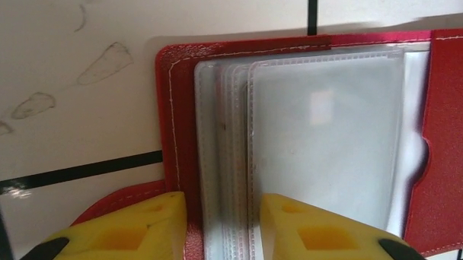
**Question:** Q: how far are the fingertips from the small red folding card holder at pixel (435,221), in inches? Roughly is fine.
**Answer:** 4 in

